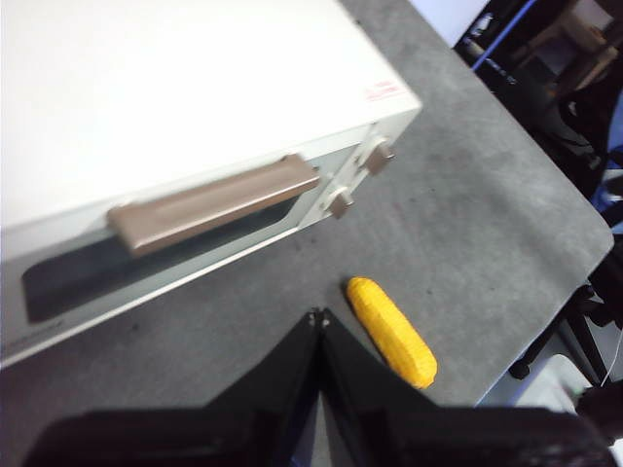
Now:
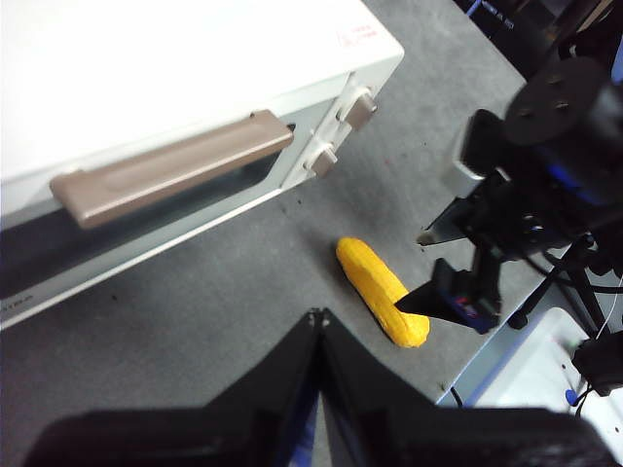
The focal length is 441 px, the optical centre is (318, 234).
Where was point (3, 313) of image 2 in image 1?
[35, 337]
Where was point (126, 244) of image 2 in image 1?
[153, 275]
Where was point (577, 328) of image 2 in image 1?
[580, 375]
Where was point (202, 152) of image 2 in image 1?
[240, 191]
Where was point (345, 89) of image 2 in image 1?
[366, 138]
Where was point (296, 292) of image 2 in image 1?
hidden
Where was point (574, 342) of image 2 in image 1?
[578, 390]
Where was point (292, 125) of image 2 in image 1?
[316, 169]
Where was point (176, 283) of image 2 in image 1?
[194, 315]
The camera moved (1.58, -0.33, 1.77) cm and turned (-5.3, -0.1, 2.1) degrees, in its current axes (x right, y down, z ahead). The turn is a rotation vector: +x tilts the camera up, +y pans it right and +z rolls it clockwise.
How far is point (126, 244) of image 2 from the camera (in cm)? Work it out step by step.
In image 1: (153, 275)
Lens distortion: small
With the camera's turn undone = (153, 275) rotated by (5.3, 0.1, -2.1) degrees = (156, 240)
Disparity in x = 156 - 126 = 30 px
Pixels from centre = 156 - 318 = -162 px
Depth = (focal length × move right - pixels from centre × move ahead) / disparity = (441 × 1.58 - (-162) × 1.77) / 30 = (696.78 - (-286.74)) / 30 = 983.52 / 30 = 32.8 cm
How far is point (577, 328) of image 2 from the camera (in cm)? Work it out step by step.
In image 1: (580, 375)
Lens distortion: small
With the camera's turn undone = (580, 375) rotated by (5.3, 0.1, -2.1) degrees = (579, 322)
Disparity in y = 322 - 328 = -6 px, too small to triangulate
Depth ≈ 58.5 cm
